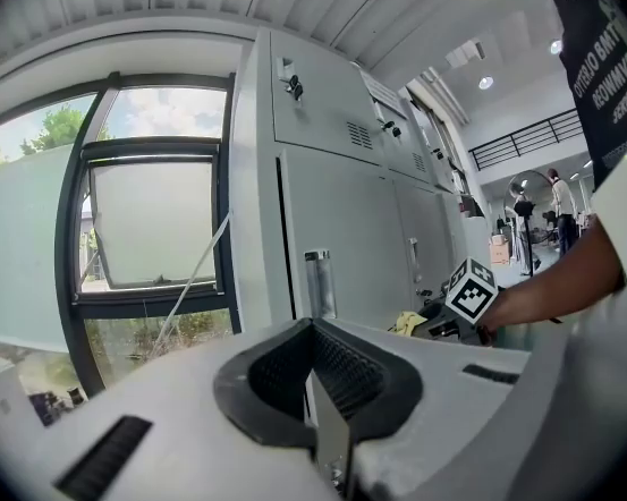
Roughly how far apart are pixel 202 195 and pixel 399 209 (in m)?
1.009

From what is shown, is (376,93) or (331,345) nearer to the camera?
(331,345)

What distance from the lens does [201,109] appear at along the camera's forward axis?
2.688ft

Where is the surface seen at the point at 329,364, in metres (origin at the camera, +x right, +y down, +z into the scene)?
(0.009, 0.066, 0.090)

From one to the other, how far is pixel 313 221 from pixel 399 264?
0.226 meters

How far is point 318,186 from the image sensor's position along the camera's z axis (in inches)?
9.69

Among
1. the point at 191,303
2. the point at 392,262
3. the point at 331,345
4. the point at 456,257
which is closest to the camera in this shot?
the point at 331,345

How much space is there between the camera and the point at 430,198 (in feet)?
1.579

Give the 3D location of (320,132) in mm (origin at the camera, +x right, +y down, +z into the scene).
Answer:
(15, -225, 282)

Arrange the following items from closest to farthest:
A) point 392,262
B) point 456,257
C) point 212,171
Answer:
point 392,262 → point 456,257 → point 212,171

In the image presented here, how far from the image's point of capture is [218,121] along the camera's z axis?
871 millimetres

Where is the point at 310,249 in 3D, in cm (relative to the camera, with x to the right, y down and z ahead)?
(-0.4, -0.1, 22.7)

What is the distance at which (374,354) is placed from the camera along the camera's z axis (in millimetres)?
68

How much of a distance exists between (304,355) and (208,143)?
1212mm

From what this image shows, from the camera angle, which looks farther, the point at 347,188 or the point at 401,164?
the point at 401,164

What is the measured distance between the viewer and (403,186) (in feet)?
1.305

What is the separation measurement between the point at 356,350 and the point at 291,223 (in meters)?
0.172

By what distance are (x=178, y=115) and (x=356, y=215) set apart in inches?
53.94

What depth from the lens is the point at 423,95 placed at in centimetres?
249.6

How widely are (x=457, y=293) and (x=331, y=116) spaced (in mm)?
409

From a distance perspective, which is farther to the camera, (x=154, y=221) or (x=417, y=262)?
(x=154, y=221)

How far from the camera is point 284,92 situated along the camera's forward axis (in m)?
0.250

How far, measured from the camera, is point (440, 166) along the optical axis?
585 mm
